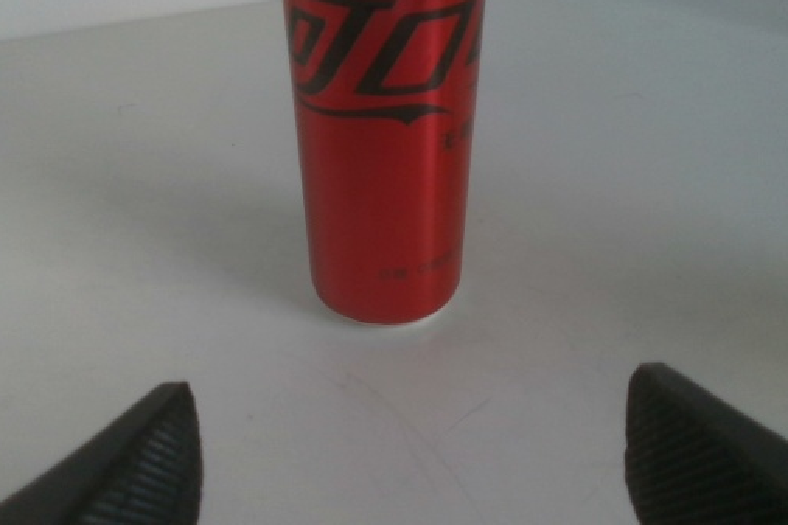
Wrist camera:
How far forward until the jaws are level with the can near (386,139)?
3 in
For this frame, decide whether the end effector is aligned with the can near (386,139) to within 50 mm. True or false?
True
